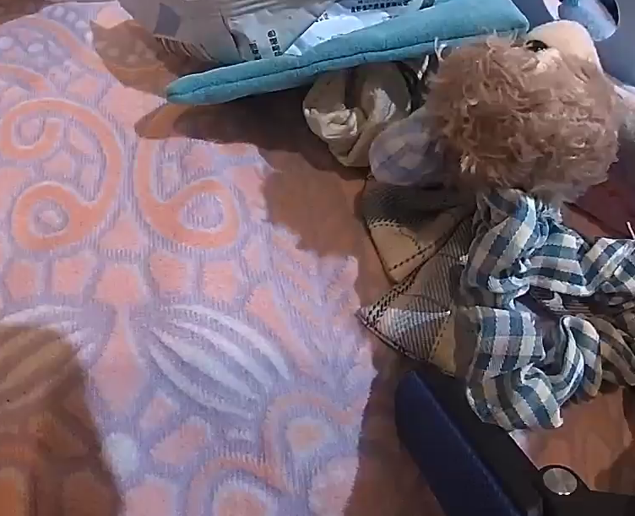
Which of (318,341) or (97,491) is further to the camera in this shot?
(318,341)

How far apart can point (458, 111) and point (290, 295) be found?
5.8cm

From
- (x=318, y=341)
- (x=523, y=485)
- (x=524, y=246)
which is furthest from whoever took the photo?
(x=318, y=341)

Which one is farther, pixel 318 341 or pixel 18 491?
pixel 318 341

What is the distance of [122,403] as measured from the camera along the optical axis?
102 millimetres

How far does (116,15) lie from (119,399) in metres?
0.142

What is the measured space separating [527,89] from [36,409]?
11.8 centimetres

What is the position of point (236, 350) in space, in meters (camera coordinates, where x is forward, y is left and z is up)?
(0.115, 0.018, -0.021)

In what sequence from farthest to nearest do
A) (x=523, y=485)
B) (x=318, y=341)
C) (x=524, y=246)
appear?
1. (x=318, y=341)
2. (x=524, y=246)
3. (x=523, y=485)

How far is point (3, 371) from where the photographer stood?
0.097 m

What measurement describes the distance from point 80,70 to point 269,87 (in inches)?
2.80

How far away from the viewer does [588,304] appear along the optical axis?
0.122 metres

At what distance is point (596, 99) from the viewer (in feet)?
0.310

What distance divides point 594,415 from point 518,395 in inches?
1.76

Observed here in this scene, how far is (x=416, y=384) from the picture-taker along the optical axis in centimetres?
10.9

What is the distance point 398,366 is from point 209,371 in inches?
1.75

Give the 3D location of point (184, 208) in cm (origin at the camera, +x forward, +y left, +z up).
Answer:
(13.0, 3.4, 1.3)

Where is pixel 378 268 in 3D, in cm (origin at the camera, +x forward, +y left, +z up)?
(13.5, -1.6, -0.3)

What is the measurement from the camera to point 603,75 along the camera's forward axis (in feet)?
0.328

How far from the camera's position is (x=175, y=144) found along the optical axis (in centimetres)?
14.1

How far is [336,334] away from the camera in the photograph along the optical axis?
0.123 metres

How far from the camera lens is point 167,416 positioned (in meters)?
0.103

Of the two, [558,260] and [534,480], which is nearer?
[534,480]
